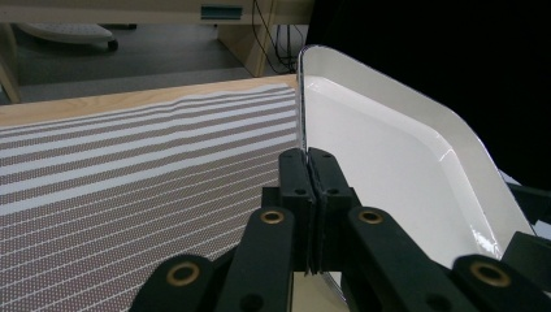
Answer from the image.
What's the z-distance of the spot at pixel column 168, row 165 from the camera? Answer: 29.7cm
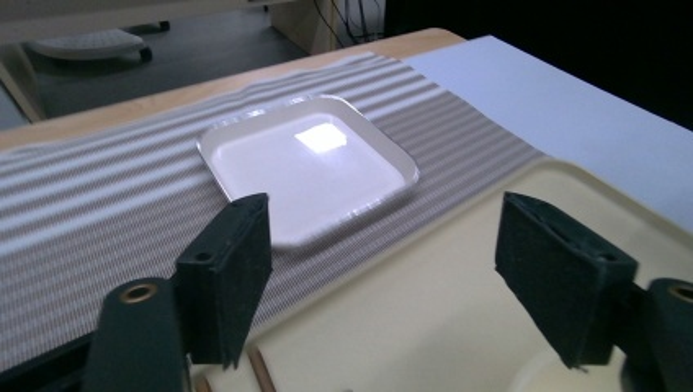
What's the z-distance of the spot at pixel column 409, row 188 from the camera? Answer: 29.2cm
